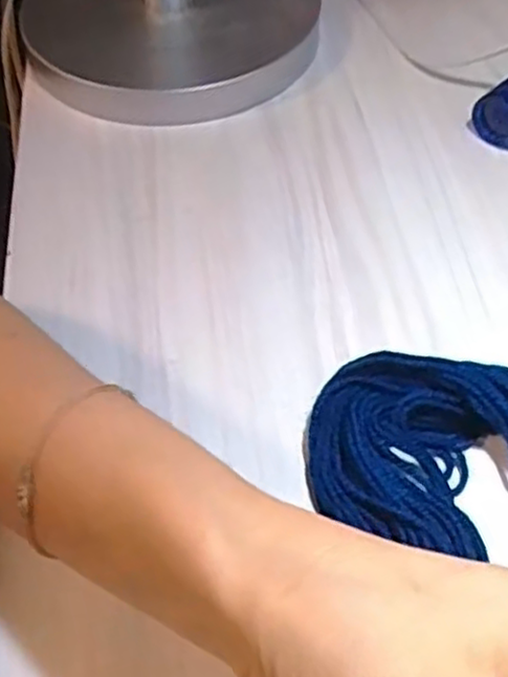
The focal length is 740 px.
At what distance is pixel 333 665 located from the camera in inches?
5.56

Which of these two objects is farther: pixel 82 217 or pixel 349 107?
pixel 349 107

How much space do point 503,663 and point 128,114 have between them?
0.330 meters

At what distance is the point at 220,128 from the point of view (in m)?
0.402

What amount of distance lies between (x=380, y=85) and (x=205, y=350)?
20.4cm

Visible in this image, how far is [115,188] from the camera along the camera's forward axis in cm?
37.5

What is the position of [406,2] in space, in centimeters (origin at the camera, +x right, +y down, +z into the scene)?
(9.8, -21.8, 48.5)

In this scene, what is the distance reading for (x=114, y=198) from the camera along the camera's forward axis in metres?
0.370

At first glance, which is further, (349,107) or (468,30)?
(468,30)

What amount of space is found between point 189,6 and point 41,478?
32.4cm

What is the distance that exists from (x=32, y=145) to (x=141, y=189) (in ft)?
0.231

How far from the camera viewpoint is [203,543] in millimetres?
170

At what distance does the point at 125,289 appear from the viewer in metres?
0.328

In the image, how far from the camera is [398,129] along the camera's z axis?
1.306 ft

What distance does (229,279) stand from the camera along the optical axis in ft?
1.096

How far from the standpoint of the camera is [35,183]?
37.5 cm

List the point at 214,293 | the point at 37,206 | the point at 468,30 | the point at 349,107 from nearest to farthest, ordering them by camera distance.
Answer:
the point at 214,293, the point at 37,206, the point at 349,107, the point at 468,30

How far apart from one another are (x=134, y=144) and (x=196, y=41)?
0.248 feet

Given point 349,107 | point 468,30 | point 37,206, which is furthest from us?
point 468,30

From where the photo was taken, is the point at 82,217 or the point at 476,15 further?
the point at 476,15

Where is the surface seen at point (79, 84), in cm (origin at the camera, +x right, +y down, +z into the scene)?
(-9.4, -13.6, 39.2)

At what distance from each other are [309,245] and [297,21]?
0.491 feet

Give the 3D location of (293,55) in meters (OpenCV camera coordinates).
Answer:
(0.021, -0.157, 0.411)
